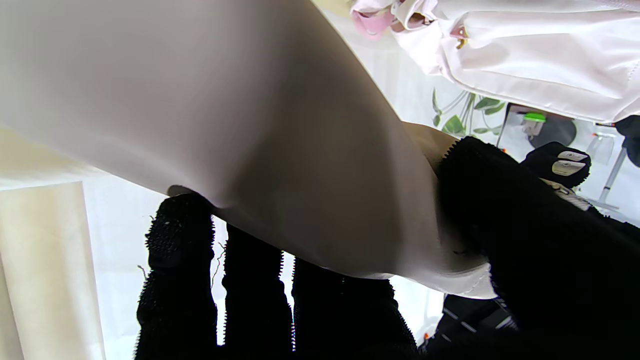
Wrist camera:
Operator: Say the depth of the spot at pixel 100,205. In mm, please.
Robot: Looks like 360 mm.
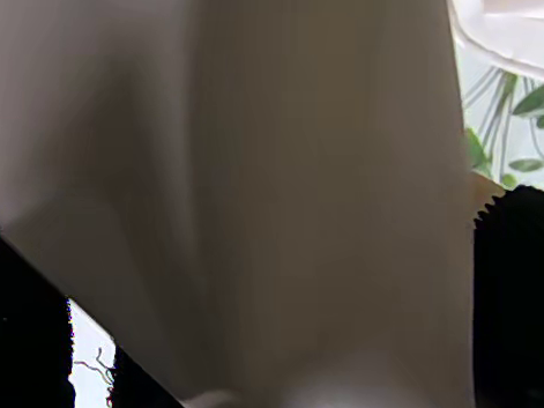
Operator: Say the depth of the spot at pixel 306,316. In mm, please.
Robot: Looks like 81 mm.
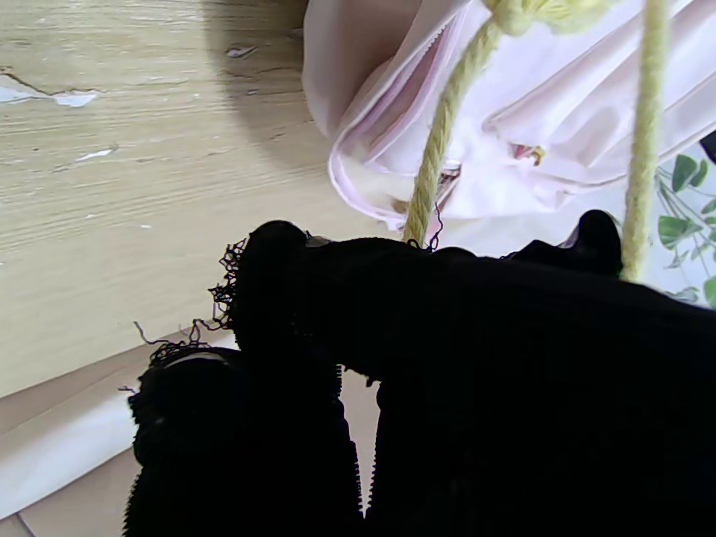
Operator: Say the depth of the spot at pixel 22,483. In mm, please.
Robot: Looks like 401 mm.
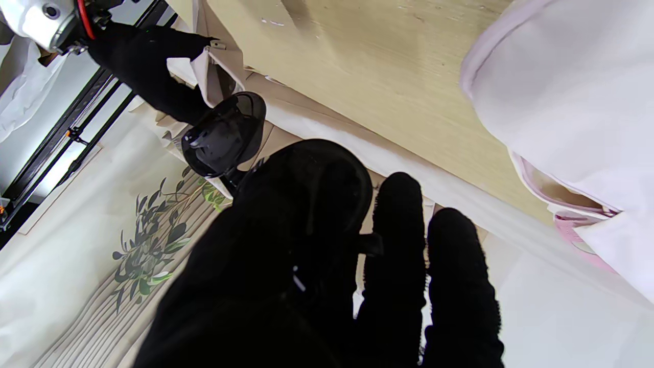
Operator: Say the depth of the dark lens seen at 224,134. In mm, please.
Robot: Looks like 212 mm.
